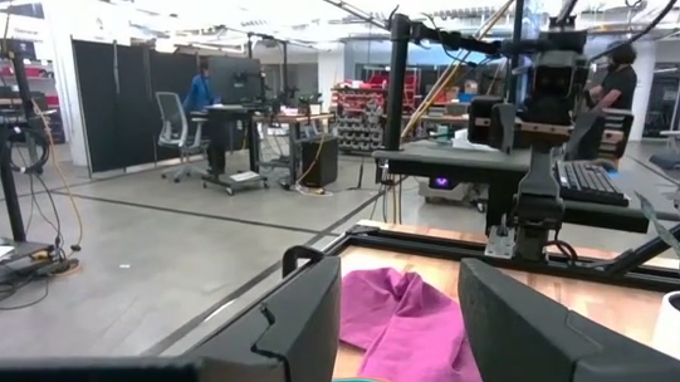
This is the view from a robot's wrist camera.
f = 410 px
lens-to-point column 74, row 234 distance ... 3.01 metres
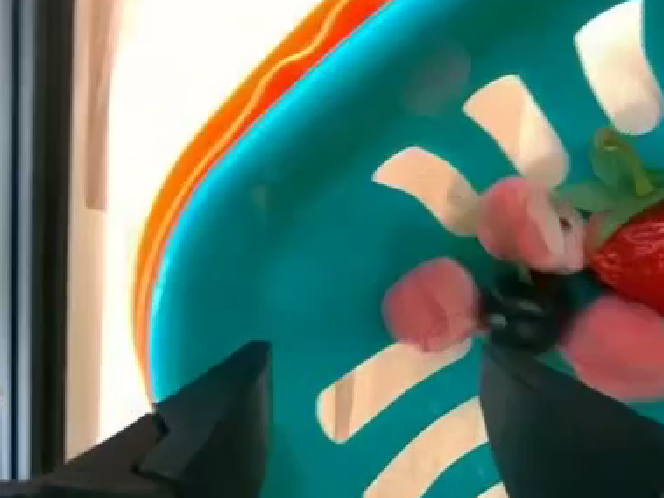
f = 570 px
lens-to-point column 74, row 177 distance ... 0.25 metres
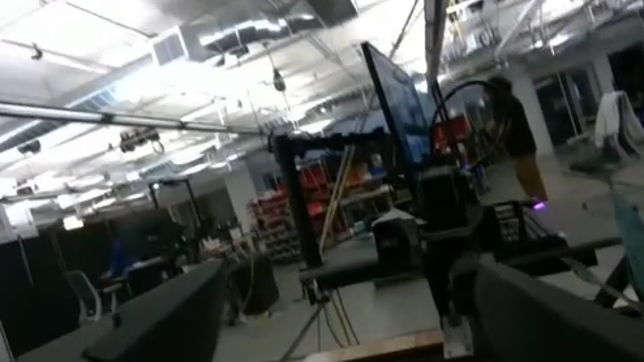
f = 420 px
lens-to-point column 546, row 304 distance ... 0.08 metres
